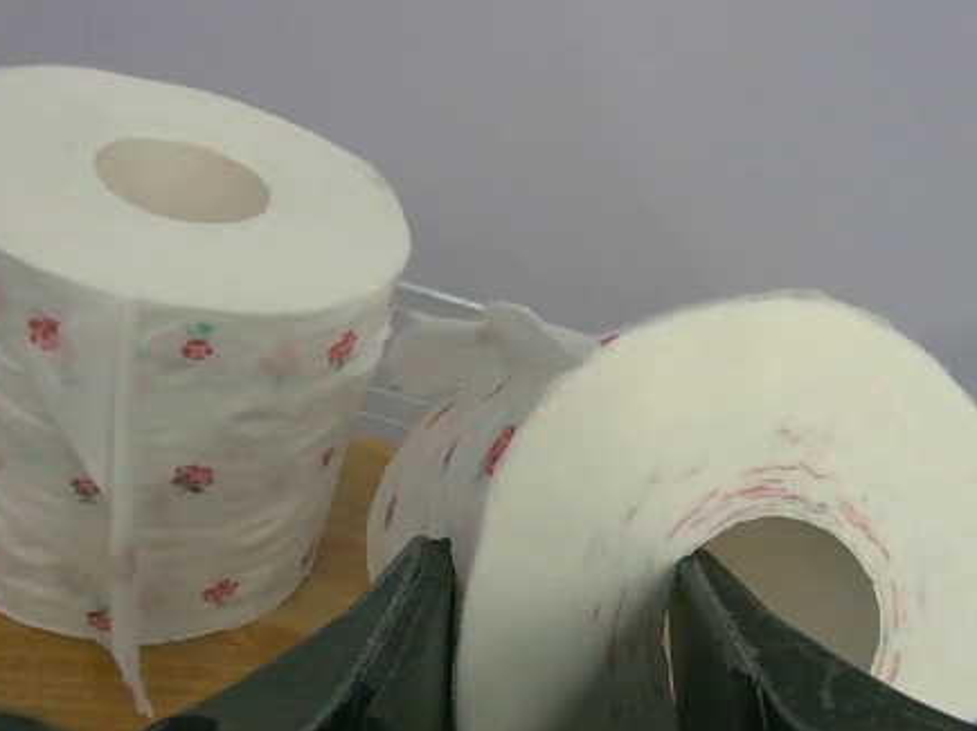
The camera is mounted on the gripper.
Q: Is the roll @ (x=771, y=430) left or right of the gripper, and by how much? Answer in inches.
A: right by 1.2
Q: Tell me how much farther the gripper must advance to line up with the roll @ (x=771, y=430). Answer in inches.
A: 0.2
